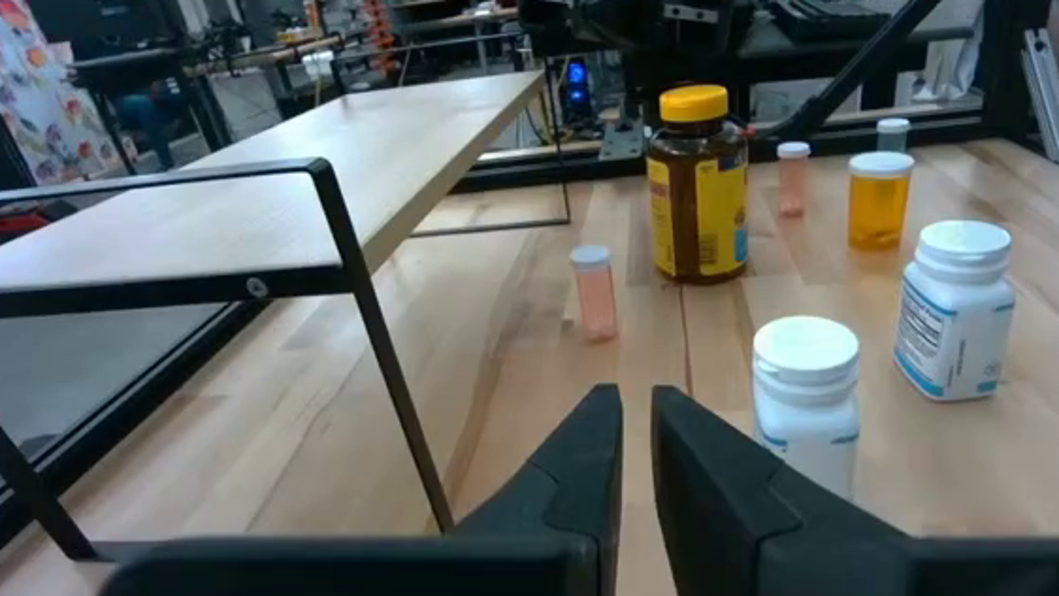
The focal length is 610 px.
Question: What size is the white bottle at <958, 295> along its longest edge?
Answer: around 9.2 centimeters

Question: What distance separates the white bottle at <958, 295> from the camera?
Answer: I'd say 30.0 centimeters.

